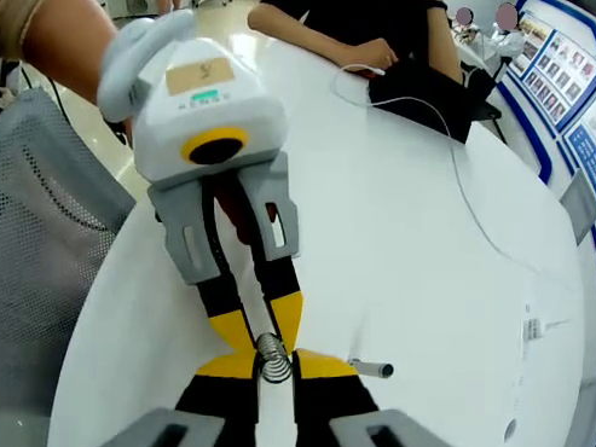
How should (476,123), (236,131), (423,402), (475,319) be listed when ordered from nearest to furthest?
1. (236,131)
2. (423,402)
3. (475,319)
4. (476,123)

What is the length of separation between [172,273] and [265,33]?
55.1cm

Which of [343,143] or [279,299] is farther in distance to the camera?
[343,143]

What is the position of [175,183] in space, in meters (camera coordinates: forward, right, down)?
(0.122, -0.064, -0.022)

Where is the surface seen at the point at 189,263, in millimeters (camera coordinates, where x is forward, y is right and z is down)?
(132, -60, 23)

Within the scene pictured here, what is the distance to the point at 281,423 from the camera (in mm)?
167

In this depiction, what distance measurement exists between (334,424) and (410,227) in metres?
0.276

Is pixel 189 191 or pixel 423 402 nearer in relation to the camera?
pixel 189 191

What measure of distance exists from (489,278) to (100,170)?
0.493m

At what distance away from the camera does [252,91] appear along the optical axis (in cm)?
8.7

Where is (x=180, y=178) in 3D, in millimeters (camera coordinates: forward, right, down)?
(115, -57, -23)

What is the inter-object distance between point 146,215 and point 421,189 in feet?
1.121

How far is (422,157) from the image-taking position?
0.363m

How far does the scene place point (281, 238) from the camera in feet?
0.496

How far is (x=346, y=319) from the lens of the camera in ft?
0.733

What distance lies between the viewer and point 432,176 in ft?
1.137

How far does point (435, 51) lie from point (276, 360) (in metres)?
0.685

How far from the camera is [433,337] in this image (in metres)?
0.233

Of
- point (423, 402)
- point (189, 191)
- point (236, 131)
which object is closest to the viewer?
point (236, 131)

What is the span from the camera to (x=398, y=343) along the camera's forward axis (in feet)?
0.730

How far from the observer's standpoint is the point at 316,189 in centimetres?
28.1

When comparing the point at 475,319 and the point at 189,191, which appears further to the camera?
the point at 475,319

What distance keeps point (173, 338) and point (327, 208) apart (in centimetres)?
19.9
